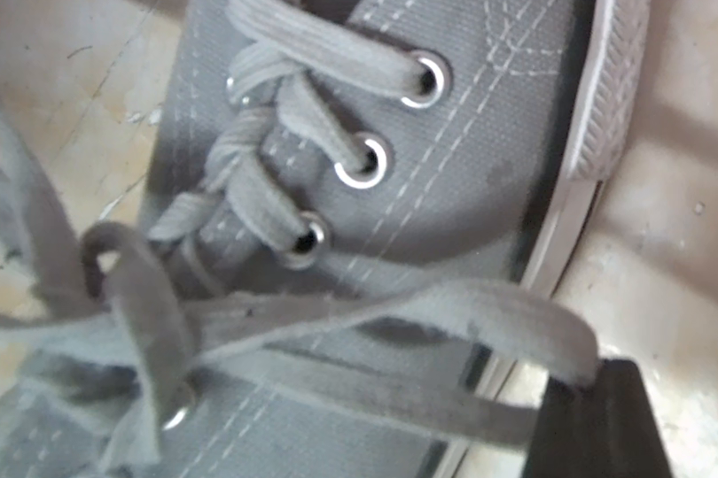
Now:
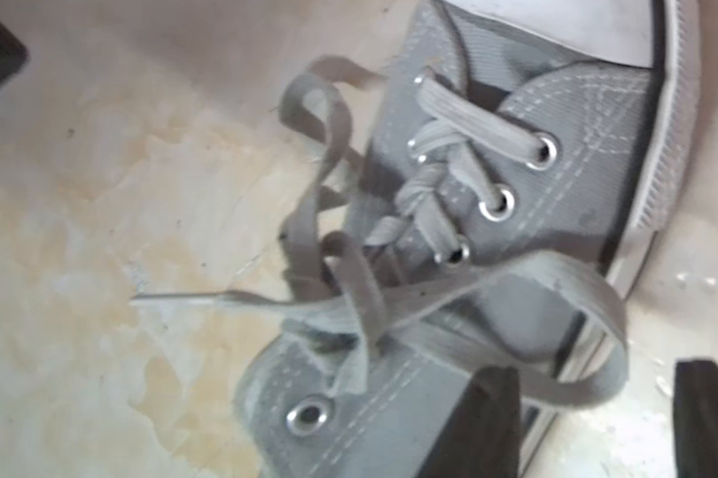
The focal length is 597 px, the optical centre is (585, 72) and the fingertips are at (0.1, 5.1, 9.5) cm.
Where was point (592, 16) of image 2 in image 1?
out of view
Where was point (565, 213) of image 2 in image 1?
[465, 169]
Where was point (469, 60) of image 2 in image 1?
out of view
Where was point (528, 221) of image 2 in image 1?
[411, 184]
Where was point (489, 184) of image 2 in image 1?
[345, 134]
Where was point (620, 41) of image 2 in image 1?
out of view
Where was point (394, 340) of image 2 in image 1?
[218, 373]
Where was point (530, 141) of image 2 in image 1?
[403, 64]
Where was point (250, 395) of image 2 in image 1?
out of view
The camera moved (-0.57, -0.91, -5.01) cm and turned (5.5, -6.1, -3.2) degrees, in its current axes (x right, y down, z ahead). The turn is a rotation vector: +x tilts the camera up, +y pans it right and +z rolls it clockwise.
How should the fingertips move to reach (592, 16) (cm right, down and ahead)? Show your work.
Same point in image 1: out of view, so can't triangulate
Depth ≈ 15.2 cm
Right of the camera = (x - centre x) × depth / focal length = (592 - 585) × 15.2 / 597 = 0.2 cm
Down from the camera = (y - centre y) × depth / focal length = (16 - 72) × 15.2 / 597 = -1.4 cm
From the fingertips = (right, down, depth) - fingertips = (0.2, -1.4, 15.2) - (0.1, 5.1, 9.5) = (0.1, -6.5, 5.7) cm
If I closed now, would that point be between the fingertips? no
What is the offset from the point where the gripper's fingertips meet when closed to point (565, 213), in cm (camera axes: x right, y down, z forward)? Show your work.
Same point in image 1: (465, 169)
Lens distortion: small
With the camera's turn undone = (465, 169) rotated by (-5.5, 6.1, 3.2) degrees = (521, 222)
Disparity in x = 521 - 565 = -44 px
Pixels from centre = 521 - 585 = -64 px
Depth = (focal length × move right - pixels from centre × move ahead) / disparity = (597 × (-0.57) - (-64) × (-5.01)) / (-44) = (-340.29 - 320.64) / (-44) = -660.93 / (-44) = 15.0 cm
Right of the camera ≈ -0.5 cm
Down from the camera ≈ 3.3 cm
From the fingertips = (right, down, depth) - fingertips = (-0.5, 3.3, 15.0) - (0.1, 5.1, 9.5) = (-0.6, -1.8, 5.5) cm
If I closed now, would that point be between the fingertips? no
